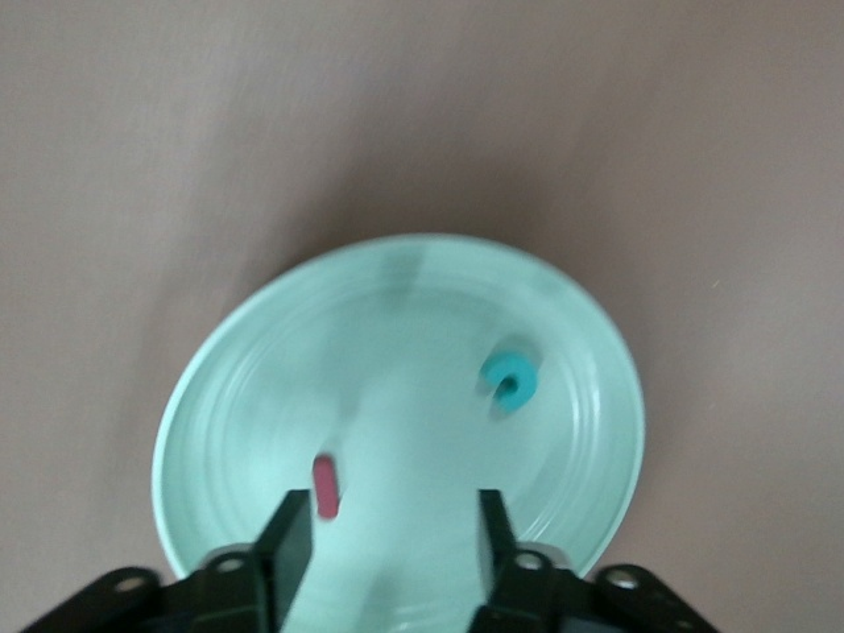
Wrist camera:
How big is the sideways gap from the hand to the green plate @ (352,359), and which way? 0.7 in to the left, more or less.
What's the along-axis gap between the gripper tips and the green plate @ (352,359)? Looks like 1.7 in.
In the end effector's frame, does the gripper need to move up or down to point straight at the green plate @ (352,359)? It's up.
